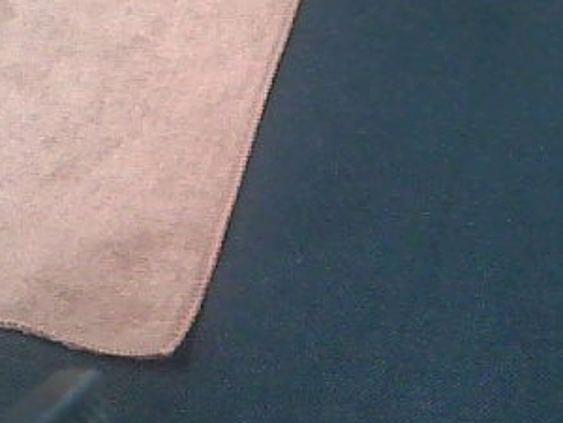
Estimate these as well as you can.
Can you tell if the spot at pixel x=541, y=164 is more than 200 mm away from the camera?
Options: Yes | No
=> Yes
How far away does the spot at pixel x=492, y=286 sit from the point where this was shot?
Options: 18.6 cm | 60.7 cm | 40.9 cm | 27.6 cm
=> 40.9 cm
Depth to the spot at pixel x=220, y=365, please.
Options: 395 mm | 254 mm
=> 395 mm
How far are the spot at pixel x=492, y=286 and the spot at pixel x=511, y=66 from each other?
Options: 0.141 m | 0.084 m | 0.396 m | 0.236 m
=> 0.141 m
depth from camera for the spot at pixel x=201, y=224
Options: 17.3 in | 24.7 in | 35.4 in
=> 17.3 in
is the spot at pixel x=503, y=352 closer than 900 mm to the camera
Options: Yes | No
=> Yes
